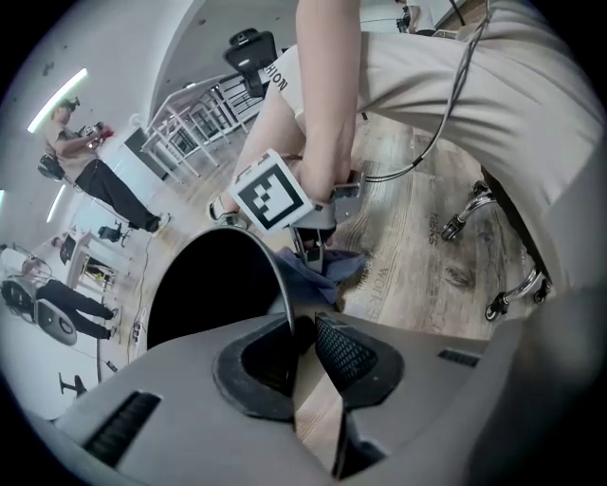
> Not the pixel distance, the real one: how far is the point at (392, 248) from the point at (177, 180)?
Looks like 114.8 inches.
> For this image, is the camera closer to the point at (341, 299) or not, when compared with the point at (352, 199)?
no
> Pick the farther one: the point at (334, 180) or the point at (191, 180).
It would be the point at (191, 180).
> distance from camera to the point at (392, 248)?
12.2 inches, roughly.
